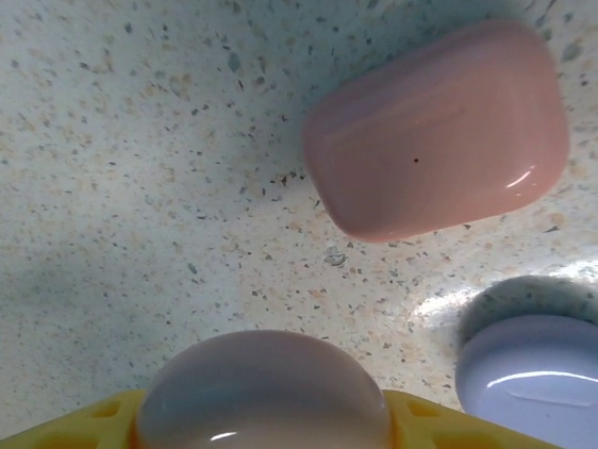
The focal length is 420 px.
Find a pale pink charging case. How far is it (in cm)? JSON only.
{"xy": [450, 135], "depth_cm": 9.3}
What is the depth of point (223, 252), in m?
0.167
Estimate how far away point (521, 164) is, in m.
0.091
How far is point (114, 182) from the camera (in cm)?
17.2
